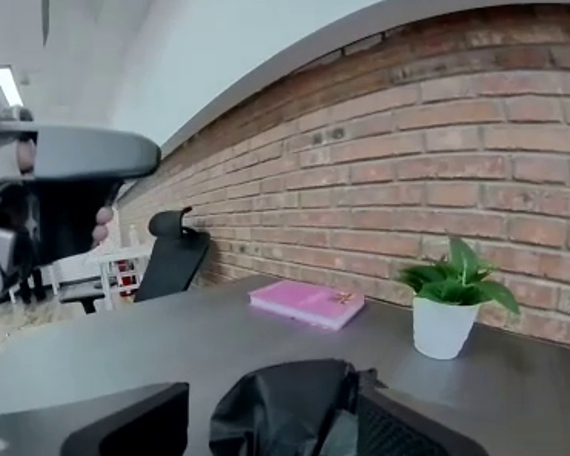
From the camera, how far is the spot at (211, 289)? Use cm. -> ~66.5 centimetres.
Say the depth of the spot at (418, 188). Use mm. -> ~477 millimetres.
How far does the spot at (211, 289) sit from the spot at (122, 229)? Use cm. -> ~350.0 centimetres.
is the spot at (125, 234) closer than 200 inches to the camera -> Yes.
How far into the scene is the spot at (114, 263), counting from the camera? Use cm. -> ~143.7 centimetres.
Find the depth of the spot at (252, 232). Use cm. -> ~87.9 centimetres.
